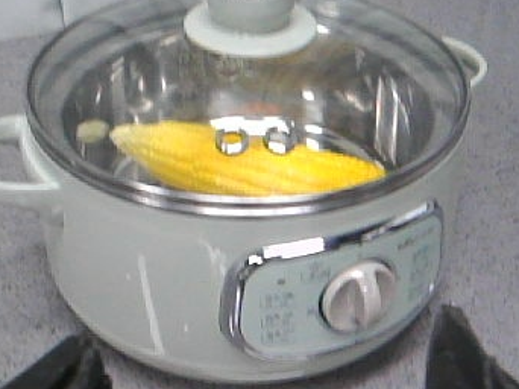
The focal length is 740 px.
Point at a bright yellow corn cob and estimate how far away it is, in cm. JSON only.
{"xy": [179, 152], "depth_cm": 43.6}
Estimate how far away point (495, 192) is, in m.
0.554
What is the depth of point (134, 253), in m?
0.342
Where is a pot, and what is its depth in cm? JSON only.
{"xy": [216, 281], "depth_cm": 33.6}
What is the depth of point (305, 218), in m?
0.317
